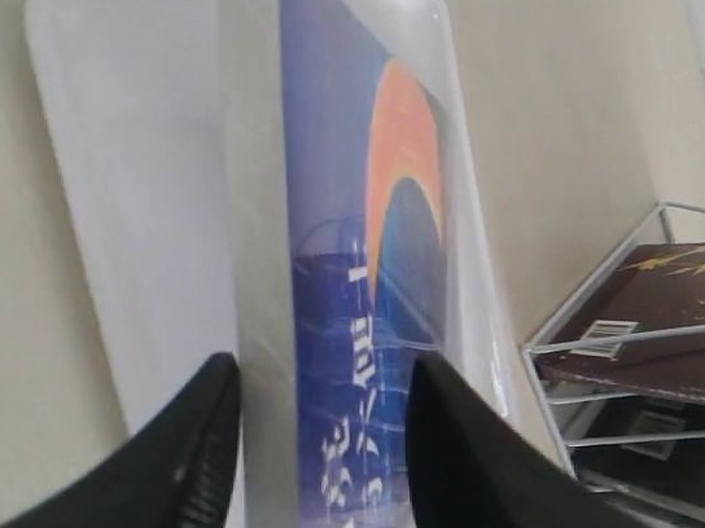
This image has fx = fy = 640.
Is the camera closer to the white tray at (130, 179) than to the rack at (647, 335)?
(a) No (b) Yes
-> (b)
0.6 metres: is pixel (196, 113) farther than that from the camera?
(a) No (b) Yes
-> (a)
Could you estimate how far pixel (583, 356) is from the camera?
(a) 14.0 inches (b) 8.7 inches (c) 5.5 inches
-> (a)
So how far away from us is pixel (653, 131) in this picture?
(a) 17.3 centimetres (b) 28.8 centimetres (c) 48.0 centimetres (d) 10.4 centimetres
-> (c)
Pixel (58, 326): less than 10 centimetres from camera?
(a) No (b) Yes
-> (a)
